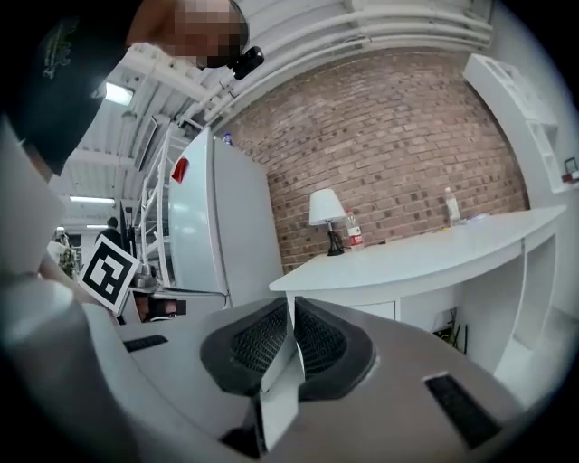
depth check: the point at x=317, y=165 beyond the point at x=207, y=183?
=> yes
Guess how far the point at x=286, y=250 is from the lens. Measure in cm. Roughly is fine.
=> 101 cm
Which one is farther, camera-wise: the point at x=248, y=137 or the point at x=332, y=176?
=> the point at x=248, y=137
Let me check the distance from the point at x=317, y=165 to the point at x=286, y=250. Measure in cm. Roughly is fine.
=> 65 cm
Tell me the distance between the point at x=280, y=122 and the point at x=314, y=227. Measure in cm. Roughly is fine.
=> 98 cm
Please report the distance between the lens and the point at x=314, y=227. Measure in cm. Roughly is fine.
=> 92 cm
